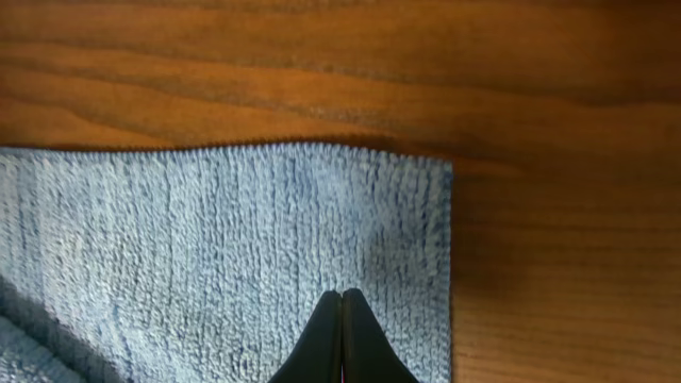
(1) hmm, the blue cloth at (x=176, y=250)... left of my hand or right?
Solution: left
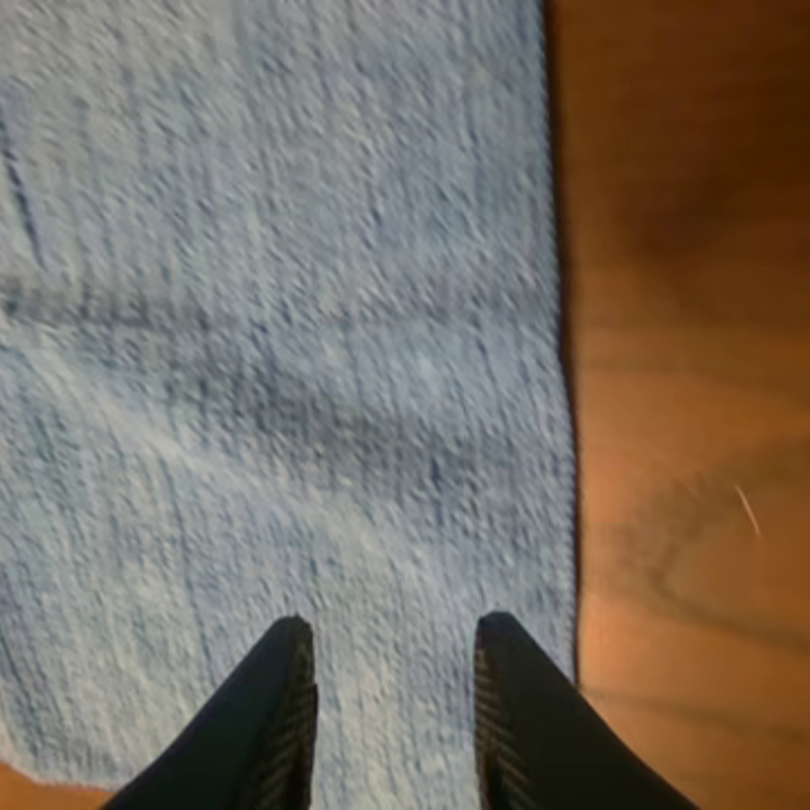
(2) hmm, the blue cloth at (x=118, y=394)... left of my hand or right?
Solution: left
